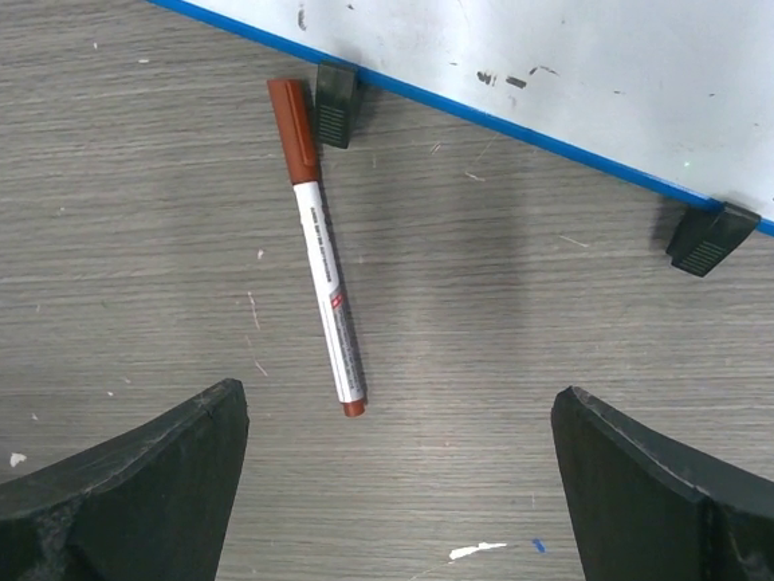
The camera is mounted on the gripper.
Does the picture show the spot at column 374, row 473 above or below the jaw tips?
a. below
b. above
a
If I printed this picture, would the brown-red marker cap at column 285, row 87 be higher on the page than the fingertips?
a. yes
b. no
a
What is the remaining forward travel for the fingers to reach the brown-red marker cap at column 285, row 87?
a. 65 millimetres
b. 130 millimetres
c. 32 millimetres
b
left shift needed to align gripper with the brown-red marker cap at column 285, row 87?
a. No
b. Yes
b
